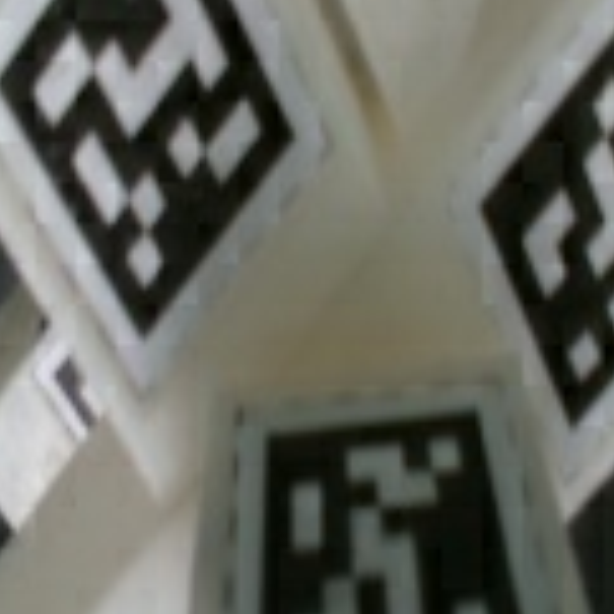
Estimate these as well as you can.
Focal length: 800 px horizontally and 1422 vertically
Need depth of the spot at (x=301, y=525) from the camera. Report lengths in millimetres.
69 millimetres
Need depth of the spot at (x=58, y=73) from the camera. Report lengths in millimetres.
74 millimetres
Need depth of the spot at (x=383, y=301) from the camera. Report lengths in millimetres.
83 millimetres
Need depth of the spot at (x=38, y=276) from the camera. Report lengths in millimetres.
79 millimetres
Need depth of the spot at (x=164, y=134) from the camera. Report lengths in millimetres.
77 millimetres
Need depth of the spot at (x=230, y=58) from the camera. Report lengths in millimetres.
76 millimetres
